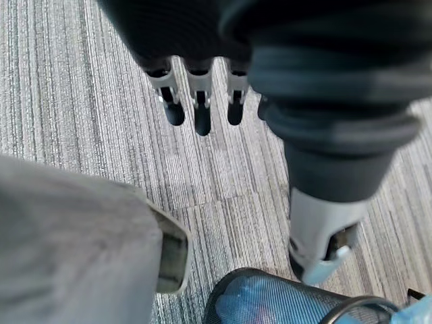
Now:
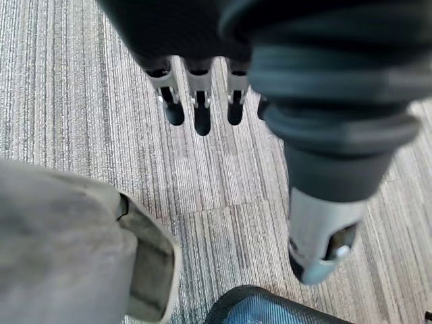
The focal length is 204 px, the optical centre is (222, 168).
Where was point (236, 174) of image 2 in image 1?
[226, 169]
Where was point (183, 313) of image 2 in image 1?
[181, 302]
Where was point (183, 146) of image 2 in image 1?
[173, 144]
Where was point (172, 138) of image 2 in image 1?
[162, 136]
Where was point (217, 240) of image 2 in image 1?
[210, 233]
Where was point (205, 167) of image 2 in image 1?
[196, 163]
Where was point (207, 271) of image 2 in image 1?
[202, 262]
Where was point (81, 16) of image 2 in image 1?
[62, 14]
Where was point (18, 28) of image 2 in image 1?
out of view
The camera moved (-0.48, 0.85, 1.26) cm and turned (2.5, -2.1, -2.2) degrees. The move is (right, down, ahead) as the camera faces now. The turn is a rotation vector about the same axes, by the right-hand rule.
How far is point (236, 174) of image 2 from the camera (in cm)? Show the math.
Same point in image 1: (226, 169)
Lens distortion: small
With the camera's turn undone = (226, 169) rotated by (-2.5, 2.1, 2.2) degrees = (233, 178)
Parallax in y = 178 - 174 = 4 px, too small to triangulate
Estimated depth ≈ 43.7 cm
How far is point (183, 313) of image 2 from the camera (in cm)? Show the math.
Same point in image 1: (181, 302)
Lens distortion: small
With the camera's turn undone = (181, 302) rotated by (-2.5, 2.1, 2.2) degrees = (182, 312)
Parallax in x = 182 - 183 = -1 px, too small to triangulate
Estimated depth ≈ 34.0 cm
